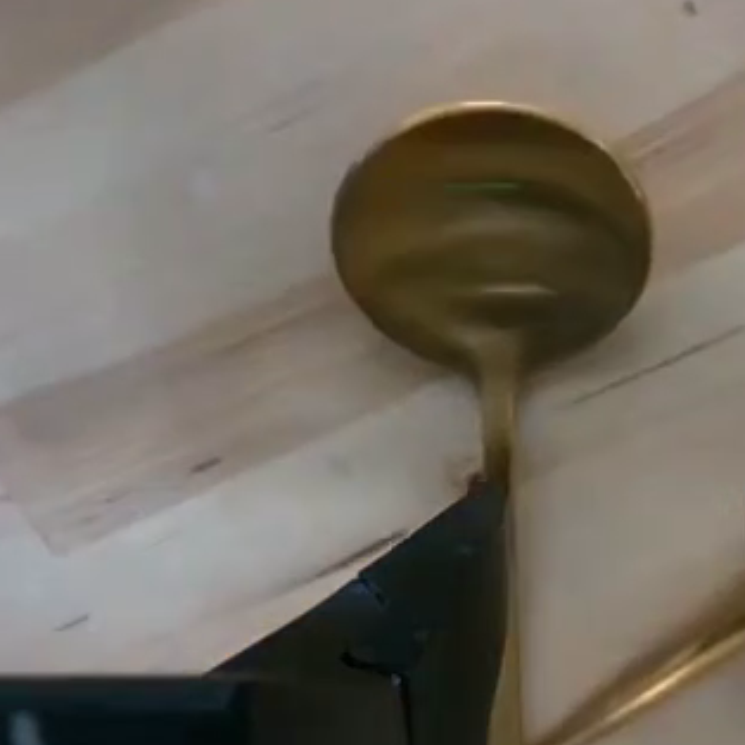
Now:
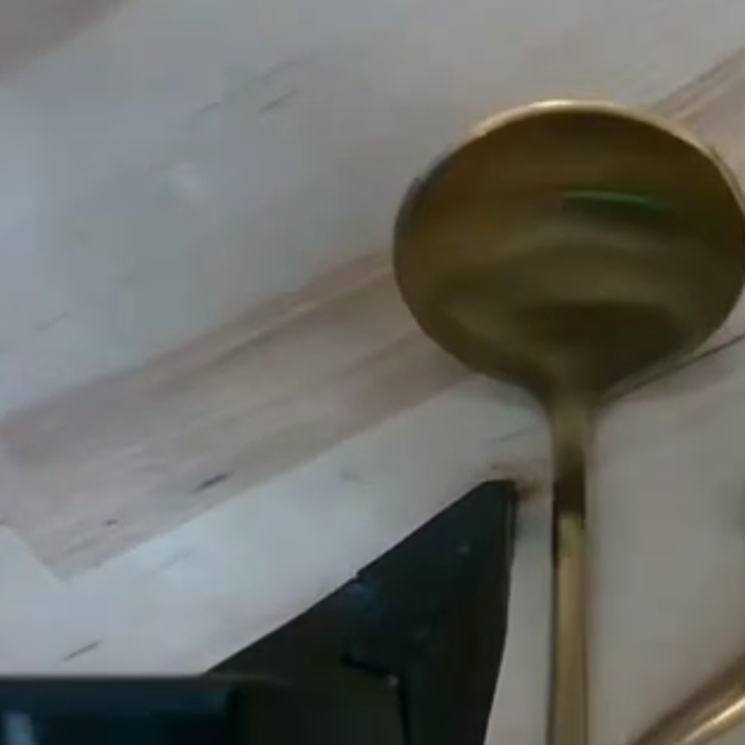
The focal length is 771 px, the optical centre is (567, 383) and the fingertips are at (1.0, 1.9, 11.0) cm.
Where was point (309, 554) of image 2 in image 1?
[293, 536]
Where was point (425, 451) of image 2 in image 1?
[397, 444]
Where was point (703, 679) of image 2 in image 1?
[630, 659]
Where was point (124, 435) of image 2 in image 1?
[126, 418]
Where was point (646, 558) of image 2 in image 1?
[584, 545]
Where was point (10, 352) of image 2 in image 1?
[26, 339]
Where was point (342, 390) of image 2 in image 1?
[324, 385]
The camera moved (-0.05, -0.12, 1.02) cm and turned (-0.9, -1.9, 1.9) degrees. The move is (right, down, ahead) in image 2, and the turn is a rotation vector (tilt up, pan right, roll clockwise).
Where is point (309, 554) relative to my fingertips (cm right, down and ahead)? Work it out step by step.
Same point in image 1: (293, 536)
Lens distortion: small
Without the rotation = (293, 536) rotated by (0.9, 1.9, -1.9) degrees = (327, 530)
Shift in y = 530 - 554 = -24 px
Pixels from centre = 530 - 383 = 147 px
Depth = (focal length * move down - pixels from centre * move ahead) / shift = (771 * (-0.12) - 147 * 1.02) / (-24) = (-92.52 - 149.94) / (-24) = -242.46 / (-24) = 10.1 cm
Right of the camera = (x - centre x) * depth / focal length = (309 - 567) * 10.1 / 771 = -3.4 cm
Down from the camera = (y - centre y) * depth / focal length = (554 - 383) * 10.1 / 771 = 2.2 cm
Offset = (right, down, depth) - fingertips = (-3.4, 2.2, 10.1) - (1.0, 1.9, 11.0) = (-4.4, 0.3, -0.9) cm
Between the fingers? maybe
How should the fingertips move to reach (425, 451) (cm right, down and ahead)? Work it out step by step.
Same point in image 1: (397, 444)
Lens distortion: small
Without the rotation = (397, 444) rotated by (0.9, 1.9, -1.9) degrees = (426, 437)
Shift in y = 437 - 451 = -14 px
Pixels from centre = 437 - 383 = 54 px
Depth = (focal length * move down - pixels from centre * move ahead) / shift = (771 * (-0.12) - 54 * 1.02) / (-14) = (-92.52 - 55.08) / (-14) = -147.6 / (-14) = 10.5 cm
Right of the camera = (x - centre x) * depth / focal length = (425 - 567) * 10.5 / 771 = -1.9 cm
Down from the camera = (y - centre y) * depth / focal length = (451 - 383) * 10.5 / 771 = 0.9 cm
Offset = (right, down, depth) - fingertips = (-1.9, 0.9, 10.5) - (1.0, 1.9, 11.0) = (-2.9, -1.0, -0.5) cm
Between the fingers? maybe
